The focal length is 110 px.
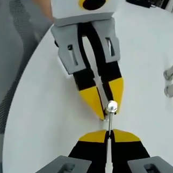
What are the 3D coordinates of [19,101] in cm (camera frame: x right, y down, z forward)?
(-13.0, 2.9, 18.9)

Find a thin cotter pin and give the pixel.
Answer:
(110,122)

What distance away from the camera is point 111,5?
86mm

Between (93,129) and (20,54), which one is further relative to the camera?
(20,54)

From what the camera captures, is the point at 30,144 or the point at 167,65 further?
the point at 167,65

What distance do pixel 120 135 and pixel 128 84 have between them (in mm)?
121

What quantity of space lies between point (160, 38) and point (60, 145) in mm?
349

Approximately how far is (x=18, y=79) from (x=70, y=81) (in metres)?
0.166

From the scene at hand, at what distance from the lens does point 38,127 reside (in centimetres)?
17.0

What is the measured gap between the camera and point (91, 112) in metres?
0.180

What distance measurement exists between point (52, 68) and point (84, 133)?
0.435 feet

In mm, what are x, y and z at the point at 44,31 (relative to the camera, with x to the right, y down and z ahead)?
(-122, -147, 273)

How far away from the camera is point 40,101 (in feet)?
0.619

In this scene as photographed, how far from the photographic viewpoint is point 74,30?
11.9cm

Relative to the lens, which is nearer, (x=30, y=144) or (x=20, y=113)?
(x=30, y=144)

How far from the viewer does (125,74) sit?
0.207 meters

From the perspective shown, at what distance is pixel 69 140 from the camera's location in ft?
0.532

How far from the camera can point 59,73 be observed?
210 mm
